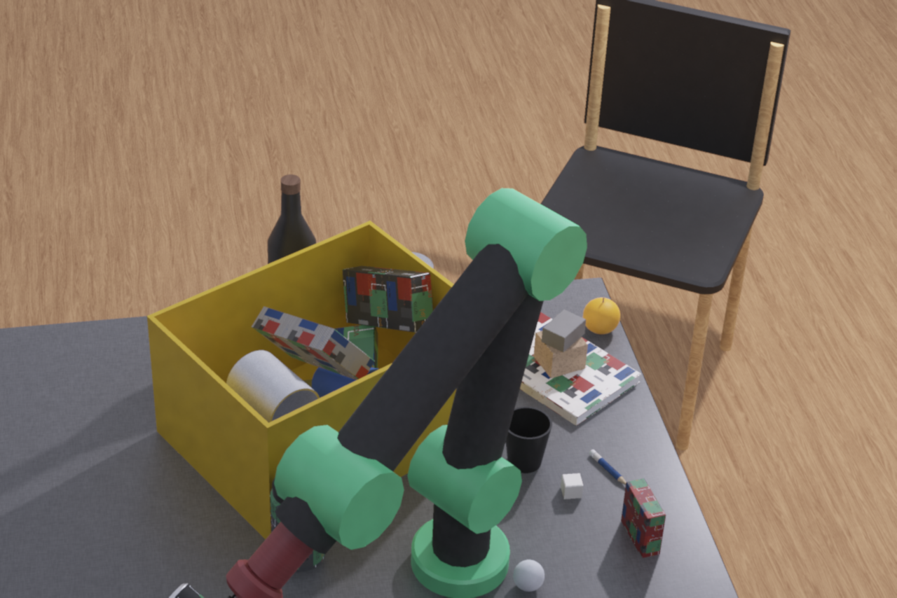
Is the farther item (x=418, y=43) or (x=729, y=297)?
(x=418, y=43)

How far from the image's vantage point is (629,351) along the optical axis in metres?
2.824

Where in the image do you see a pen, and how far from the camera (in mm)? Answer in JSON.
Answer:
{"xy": [607, 466], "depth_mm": 2591}

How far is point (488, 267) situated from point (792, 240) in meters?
2.540

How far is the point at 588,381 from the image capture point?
2.732 meters

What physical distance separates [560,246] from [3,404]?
0.998 m

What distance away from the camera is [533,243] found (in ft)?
6.939

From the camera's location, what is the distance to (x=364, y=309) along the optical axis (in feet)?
8.787

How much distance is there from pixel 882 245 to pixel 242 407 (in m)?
2.592

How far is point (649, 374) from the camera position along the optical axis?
13.355 feet

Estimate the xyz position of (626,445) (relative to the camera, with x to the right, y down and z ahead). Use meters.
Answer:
(0.268, 0.222, 2.643)

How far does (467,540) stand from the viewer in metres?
2.352

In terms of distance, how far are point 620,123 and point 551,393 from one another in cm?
134.4

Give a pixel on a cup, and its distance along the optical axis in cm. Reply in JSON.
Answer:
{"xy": [528, 438], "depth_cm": 253.1}

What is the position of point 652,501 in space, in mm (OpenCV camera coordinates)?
(283, 282, 2436)

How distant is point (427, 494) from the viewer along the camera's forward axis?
232.5cm

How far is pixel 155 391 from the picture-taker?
8.445ft

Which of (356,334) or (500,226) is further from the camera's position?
(356,334)

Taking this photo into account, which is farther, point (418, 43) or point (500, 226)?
point (418, 43)
